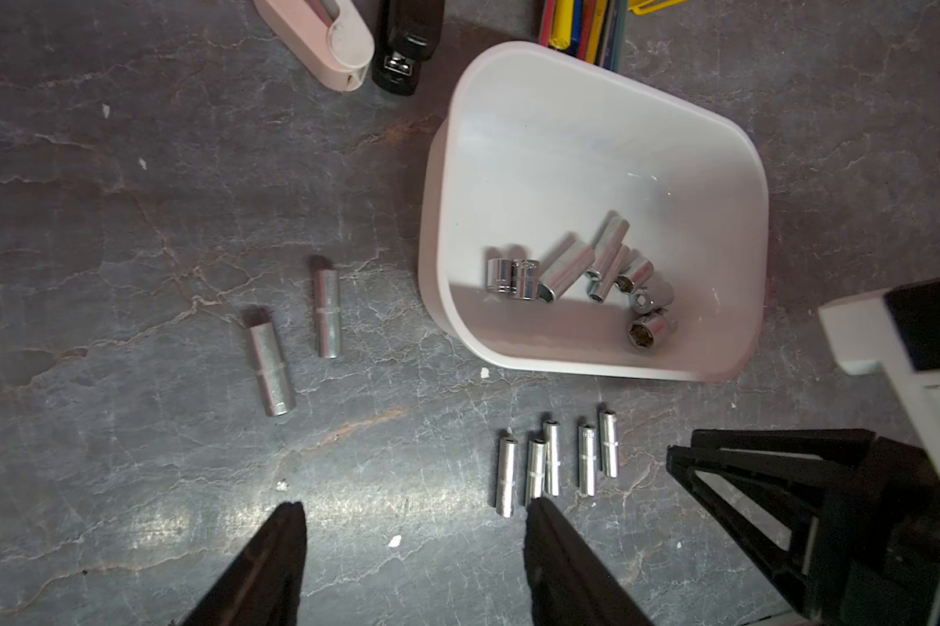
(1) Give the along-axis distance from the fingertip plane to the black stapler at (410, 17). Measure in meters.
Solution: 0.191
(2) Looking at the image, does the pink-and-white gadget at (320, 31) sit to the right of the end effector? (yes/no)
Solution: no
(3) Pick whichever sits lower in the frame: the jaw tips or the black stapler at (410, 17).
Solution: the jaw tips
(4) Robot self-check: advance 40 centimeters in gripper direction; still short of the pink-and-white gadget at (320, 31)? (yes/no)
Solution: no
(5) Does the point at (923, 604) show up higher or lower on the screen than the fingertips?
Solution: lower
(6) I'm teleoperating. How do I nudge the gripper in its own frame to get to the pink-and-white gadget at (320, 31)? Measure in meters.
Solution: left 0.052; up 0.114; forward 0.192
